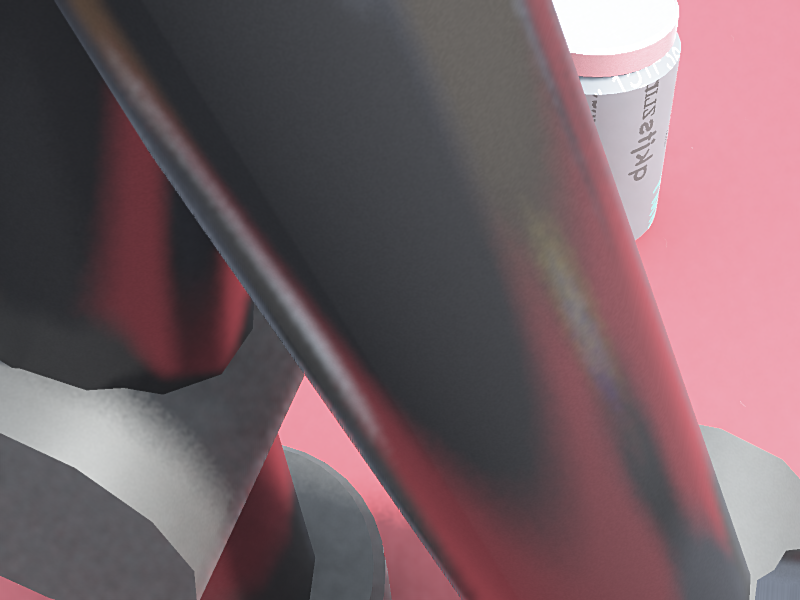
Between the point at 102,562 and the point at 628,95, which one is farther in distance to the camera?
the point at 628,95

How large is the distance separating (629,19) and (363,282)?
1.032 feet

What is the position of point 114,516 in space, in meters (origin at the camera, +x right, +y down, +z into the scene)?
(-0.063, 0.048, 0.221)

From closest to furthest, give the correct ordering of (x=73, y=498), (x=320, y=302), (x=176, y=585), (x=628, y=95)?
(x=320, y=302), (x=73, y=498), (x=176, y=585), (x=628, y=95)

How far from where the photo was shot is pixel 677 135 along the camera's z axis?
0.57 metres

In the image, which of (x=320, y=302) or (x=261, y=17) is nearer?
(x=261, y=17)

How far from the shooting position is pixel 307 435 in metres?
0.45

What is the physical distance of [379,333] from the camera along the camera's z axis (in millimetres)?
165

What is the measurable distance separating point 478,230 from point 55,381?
11.0 cm

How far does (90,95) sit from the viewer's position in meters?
0.15

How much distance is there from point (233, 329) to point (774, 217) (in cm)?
37.0

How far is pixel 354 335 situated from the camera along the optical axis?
0.17 metres

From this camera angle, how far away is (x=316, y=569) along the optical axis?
36.6 centimetres

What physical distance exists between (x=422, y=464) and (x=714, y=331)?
315 millimetres

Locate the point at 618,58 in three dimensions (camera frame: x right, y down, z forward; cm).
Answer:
(9.2, -10.2, 41.9)

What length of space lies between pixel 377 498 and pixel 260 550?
0.12m

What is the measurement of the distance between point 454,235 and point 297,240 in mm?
24

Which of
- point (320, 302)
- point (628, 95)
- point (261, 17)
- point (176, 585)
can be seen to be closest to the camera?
point (261, 17)

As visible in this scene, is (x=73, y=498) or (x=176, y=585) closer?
(x=73, y=498)

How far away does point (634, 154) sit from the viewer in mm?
458

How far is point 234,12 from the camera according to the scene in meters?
0.13

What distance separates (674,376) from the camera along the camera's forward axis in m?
0.21

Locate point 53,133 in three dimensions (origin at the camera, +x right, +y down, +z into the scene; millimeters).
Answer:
(-55, -27, 159)
